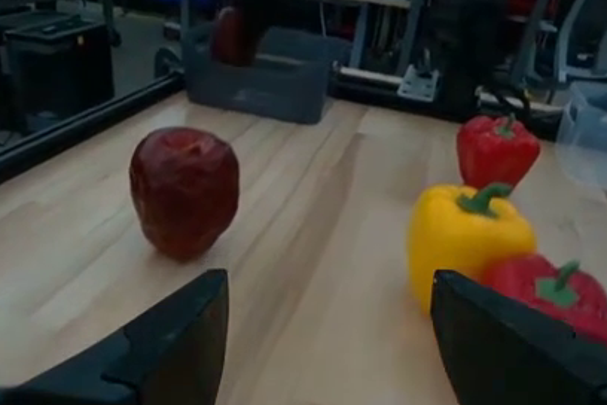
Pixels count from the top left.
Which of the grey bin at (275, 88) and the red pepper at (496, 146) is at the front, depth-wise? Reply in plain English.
Of the grey bin at (275, 88) and the red pepper at (496, 146), the lower depth value goes to the red pepper.
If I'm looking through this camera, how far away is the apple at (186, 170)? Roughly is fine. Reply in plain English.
From where the picture was taken, the apple at (186, 170) is about 12 inches away.
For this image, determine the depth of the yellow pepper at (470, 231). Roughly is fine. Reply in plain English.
Seen from the camera, the yellow pepper at (470, 231) lies at a depth of 11 inches.
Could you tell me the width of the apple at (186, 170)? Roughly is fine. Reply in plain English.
The apple at (186, 170) has a width of 3 inches.
